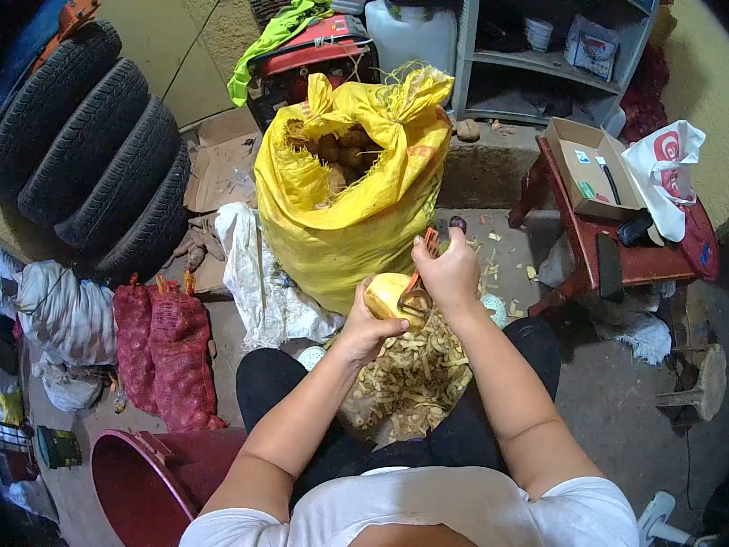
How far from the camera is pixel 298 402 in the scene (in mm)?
321

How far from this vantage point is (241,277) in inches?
27.28

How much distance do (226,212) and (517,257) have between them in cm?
98.7

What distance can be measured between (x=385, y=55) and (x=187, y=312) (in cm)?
100.7

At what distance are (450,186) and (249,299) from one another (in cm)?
73.8

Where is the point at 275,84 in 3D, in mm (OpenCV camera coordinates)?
(-265, -559, 659)

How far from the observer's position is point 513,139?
0.71 m

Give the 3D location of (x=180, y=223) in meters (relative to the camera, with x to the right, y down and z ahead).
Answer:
(-0.739, -0.203, 0.938)

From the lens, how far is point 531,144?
27.31 inches

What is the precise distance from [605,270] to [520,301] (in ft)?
1.41

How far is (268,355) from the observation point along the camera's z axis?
0.46 metres

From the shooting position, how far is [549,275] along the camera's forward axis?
82.4 centimetres

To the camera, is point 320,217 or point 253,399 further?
point 320,217

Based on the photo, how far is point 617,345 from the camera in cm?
71.2

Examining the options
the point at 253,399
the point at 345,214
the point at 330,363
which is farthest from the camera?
the point at 345,214

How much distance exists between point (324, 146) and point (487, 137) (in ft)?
1.60

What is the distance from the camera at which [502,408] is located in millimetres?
287

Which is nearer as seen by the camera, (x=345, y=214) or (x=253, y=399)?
(x=253, y=399)

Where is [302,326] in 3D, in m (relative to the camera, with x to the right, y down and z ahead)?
(-0.183, 0.154, 0.802)

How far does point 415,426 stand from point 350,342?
0.57 meters

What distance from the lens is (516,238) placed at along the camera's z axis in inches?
36.91

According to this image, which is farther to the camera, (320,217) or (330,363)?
(320,217)

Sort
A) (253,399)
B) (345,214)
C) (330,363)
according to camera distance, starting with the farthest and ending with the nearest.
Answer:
(345,214) > (253,399) > (330,363)
